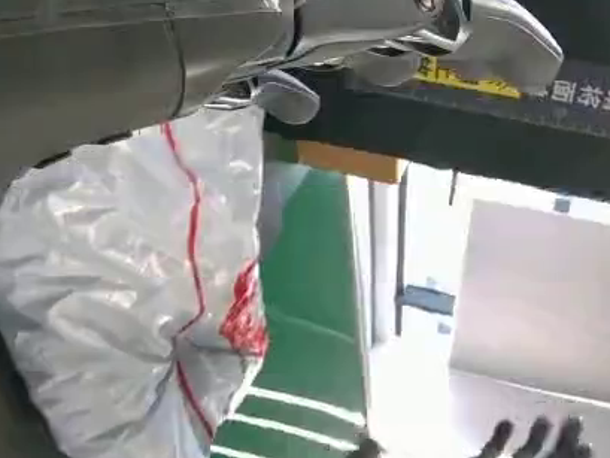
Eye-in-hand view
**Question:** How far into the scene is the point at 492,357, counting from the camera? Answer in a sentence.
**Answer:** The z-distance from the camera to the point at 492,357 is 3.212 metres.

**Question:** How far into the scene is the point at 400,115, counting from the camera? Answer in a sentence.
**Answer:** The z-distance from the camera to the point at 400,115 is 0.425 metres.

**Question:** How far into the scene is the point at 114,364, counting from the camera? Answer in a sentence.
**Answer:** The z-distance from the camera to the point at 114,364 is 0.341 metres.

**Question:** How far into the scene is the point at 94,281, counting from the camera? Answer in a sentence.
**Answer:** The z-distance from the camera to the point at 94,281 is 0.299 metres.

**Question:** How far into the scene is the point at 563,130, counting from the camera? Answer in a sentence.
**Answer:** The z-distance from the camera to the point at 563,130 is 0.381 metres.

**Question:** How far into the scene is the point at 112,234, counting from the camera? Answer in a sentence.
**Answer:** The z-distance from the camera to the point at 112,234 is 0.290 metres.

